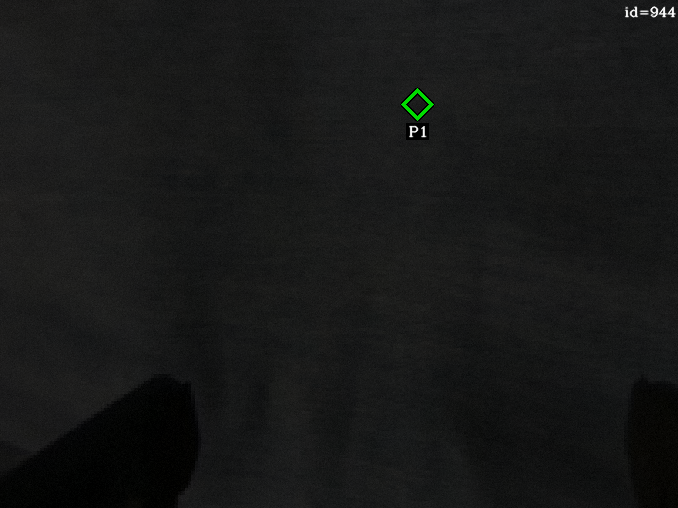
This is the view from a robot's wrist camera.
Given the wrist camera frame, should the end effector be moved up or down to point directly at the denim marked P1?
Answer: up
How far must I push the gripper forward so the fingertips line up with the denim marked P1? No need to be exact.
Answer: 0.07 m
